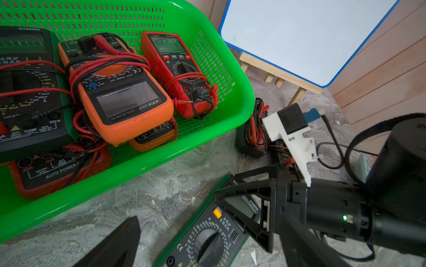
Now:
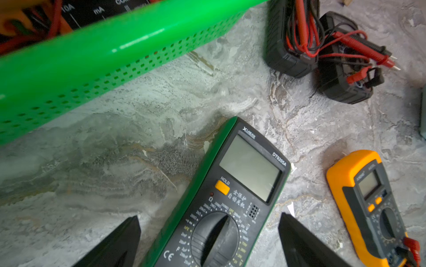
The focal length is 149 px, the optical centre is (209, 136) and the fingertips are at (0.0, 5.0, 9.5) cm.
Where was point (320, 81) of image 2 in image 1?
[272, 160]
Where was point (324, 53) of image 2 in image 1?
[272, 144]
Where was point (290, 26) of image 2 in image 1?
[247, 130]
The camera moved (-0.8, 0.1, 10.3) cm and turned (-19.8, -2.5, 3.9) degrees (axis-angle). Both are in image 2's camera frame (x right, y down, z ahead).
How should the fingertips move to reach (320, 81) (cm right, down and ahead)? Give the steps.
Match in image 1: (272, 160)
Lens distortion: small
Corrected for the turn = (272, 160) rotated by (19.8, 2.5, -3.9) degrees = (280, 103)
Disparity in x = 280 − 320 = -40 px
Pixels from centre = 280 − 209 = 71 px
Depth = (focal length × move right − pixels from centre × move ahead) / disparity = (149 × (-0.8) − 71 × 10.3) / (-40) = (-119.2 − 731.3) / (-40) = -850.5 / (-40) = 21.3 cm
Right of the camera ≈ 15.9 cm
Down from the camera ≈ -7.3 cm
Offset = (right, down, depth) − fingertips = (15.9, -7.3, 21.3) − (0.0, 5.0, 9.5) = (15.9, -12.3, 11.8) cm
If I closed now, would that point be between the fingertips? no
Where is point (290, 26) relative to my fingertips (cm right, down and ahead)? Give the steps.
Match in image 1: (247, 130)
Lens distortion: small, but non-square pixels can throw off triangulation
Estimated depth ≈ 17.2 cm
Right of the camera ≈ 9.3 cm
Down from the camera ≈ -11.9 cm
Offset = (right, down, depth) − fingertips = (9.3, -11.9, 17.2) − (0.0, 5.0, 9.5) = (9.3, -16.9, 7.7) cm
If I closed now, would that point be between the fingertips? no
